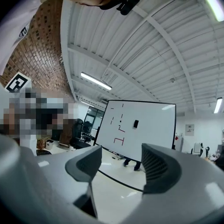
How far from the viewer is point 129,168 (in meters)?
1.831

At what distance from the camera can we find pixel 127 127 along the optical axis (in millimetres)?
974

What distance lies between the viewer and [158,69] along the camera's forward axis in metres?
1.363

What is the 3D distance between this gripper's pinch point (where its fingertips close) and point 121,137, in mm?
938

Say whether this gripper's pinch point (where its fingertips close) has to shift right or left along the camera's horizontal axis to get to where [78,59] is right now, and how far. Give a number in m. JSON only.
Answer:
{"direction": "left", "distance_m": 1.237}

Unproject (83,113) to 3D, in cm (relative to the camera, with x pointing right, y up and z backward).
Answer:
(-222.1, -12.0, -508.2)

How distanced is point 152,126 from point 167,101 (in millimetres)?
2771

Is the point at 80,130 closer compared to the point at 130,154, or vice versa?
the point at 130,154

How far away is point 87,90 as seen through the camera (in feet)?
13.414

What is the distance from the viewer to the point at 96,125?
5376mm

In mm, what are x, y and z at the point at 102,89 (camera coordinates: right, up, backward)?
(-547, 1194, -3497)

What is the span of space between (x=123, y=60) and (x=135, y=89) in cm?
137.6

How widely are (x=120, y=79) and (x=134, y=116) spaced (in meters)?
1.908

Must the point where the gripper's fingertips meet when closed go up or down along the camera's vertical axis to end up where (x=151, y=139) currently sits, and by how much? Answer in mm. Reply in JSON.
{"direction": "down", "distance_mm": 321}

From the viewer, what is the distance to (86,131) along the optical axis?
19.569 ft

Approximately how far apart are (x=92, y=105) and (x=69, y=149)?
11.427 feet

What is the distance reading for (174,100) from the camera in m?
2.245

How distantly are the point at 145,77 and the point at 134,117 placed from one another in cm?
166.0

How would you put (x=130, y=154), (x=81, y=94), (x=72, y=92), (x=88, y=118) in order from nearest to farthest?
(x=130, y=154) → (x=72, y=92) → (x=81, y=94) → (x=88, y=118)

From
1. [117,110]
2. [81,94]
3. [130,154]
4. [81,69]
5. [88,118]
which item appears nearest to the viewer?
[130,154]

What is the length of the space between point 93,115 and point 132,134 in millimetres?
4800

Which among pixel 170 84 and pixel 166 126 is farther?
pixel 170 84

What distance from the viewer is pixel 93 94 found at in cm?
434.8

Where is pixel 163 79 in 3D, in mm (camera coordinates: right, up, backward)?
(1607, 1049, -1578)

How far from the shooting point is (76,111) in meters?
4.740

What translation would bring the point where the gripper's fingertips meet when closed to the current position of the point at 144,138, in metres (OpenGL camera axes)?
(0.433, -0.317, -0.681)

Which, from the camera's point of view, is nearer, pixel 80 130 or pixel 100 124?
pixel 100 124
